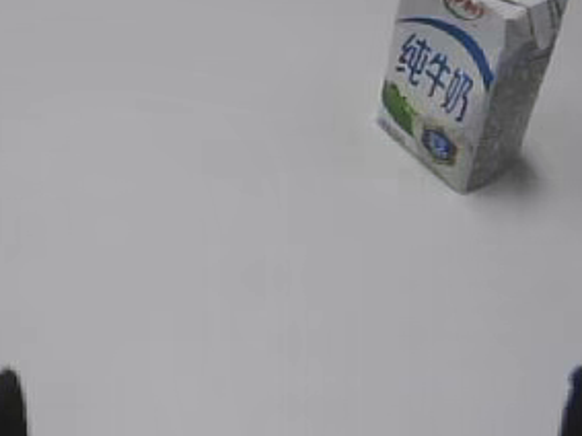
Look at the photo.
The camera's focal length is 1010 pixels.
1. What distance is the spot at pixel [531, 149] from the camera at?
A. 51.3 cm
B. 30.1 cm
A
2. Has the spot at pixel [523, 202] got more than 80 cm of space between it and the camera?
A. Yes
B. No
B
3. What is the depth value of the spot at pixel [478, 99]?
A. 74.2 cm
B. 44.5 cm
B
